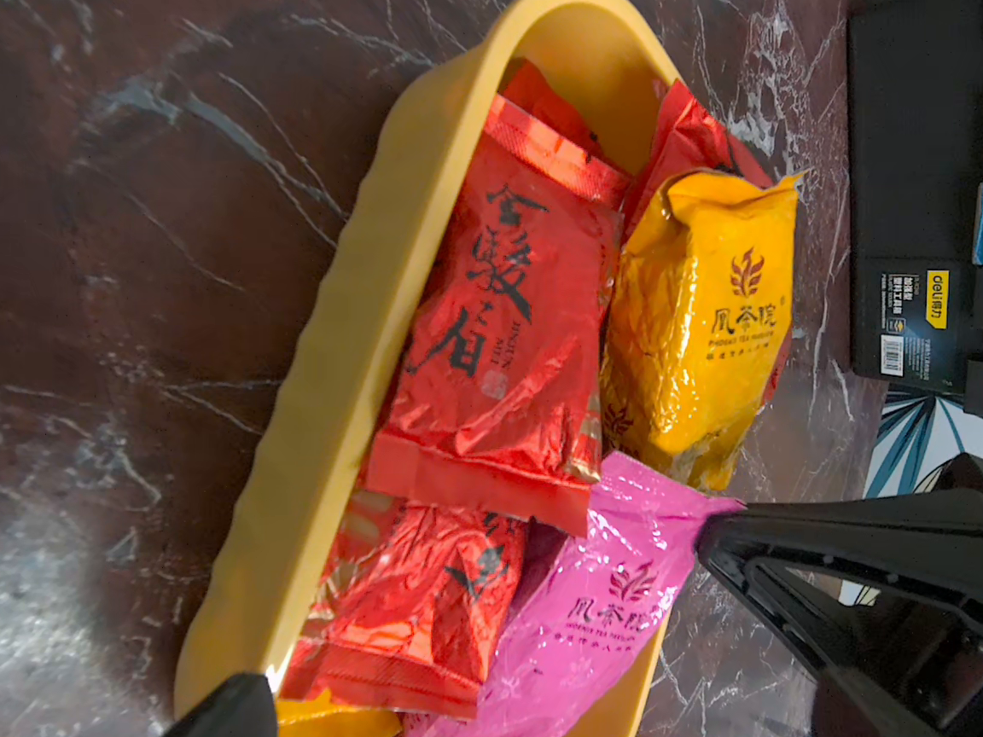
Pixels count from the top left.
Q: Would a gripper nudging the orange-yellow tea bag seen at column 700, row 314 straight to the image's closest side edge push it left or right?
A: Right.
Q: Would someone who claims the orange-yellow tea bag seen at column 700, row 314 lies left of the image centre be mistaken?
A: Yes.
